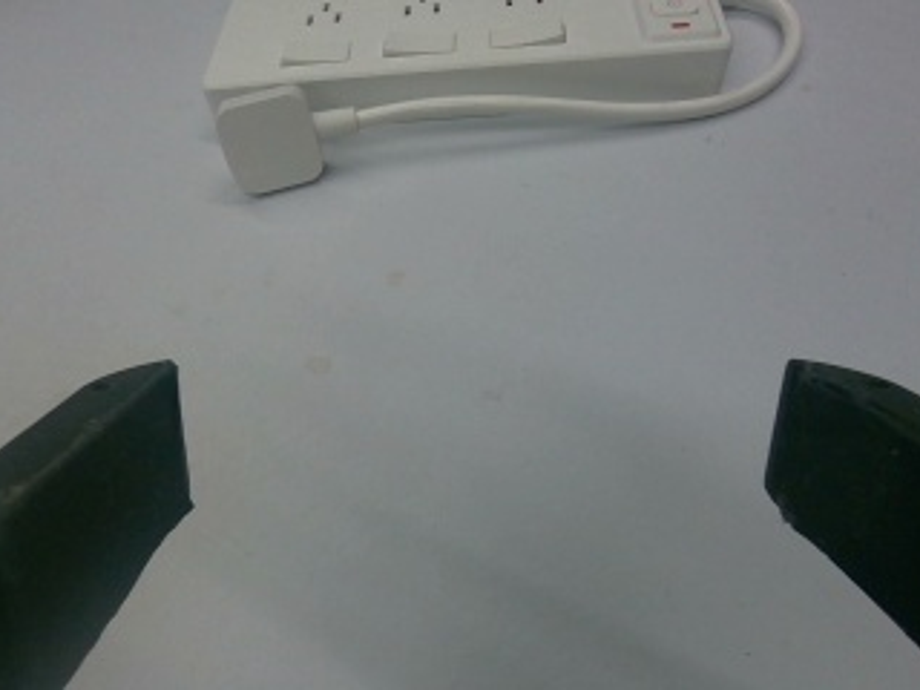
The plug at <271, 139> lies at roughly 23.7 cm from the camera.
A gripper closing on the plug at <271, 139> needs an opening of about 3.5 cm.
